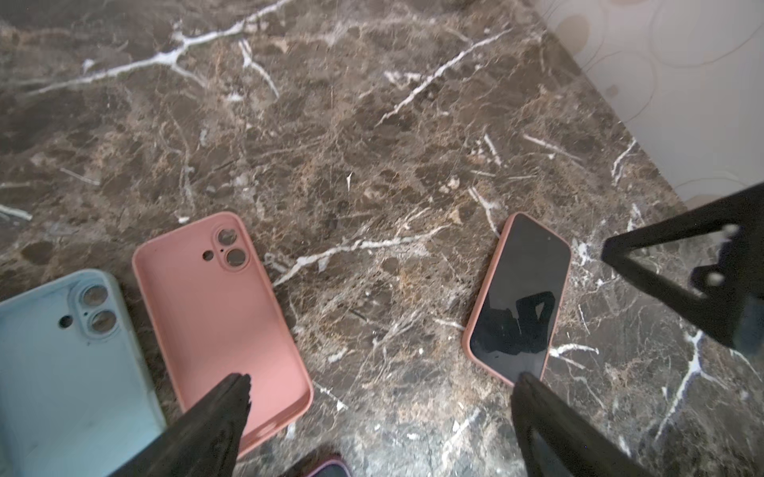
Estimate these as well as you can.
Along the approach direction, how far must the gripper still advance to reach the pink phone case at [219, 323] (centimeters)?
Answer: The along-axis distance from the fingertips to the pink phone case at [219, 323] works out to 8.5 centimeters.
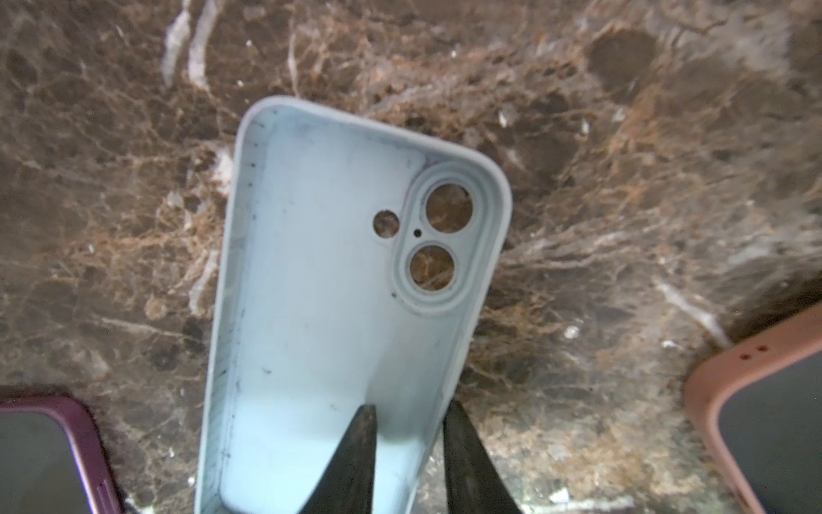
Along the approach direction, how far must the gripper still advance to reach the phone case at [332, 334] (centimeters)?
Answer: The along-axis distance from the fingertips to the phone case at [332, 334] works out to 1.2 centimeters.
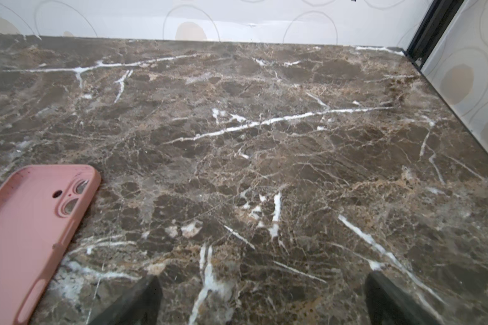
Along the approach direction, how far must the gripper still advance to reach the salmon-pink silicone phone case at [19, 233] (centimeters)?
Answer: The along-axis distance from the fingertips to the salmon-pink silicone phone case at [19, 233] works out to 6.2 centimeters.
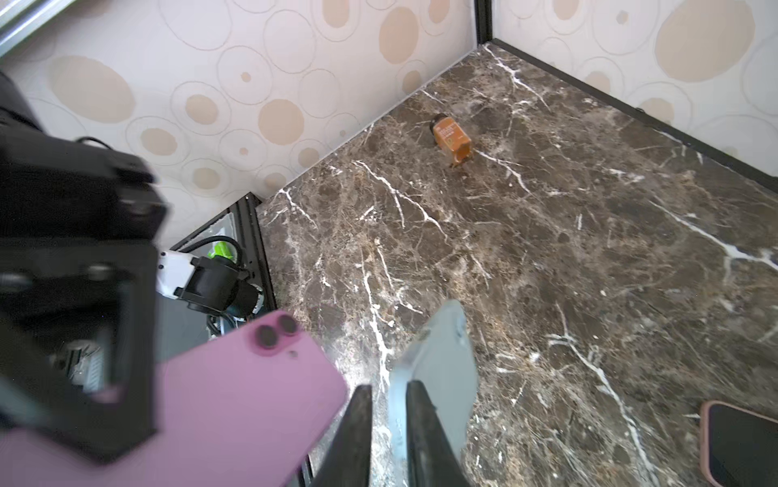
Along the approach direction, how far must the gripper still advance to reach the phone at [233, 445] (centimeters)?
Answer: The along-axis distance from the fingertips to the phone at [233, 445] works out to 0.6 centimeters.
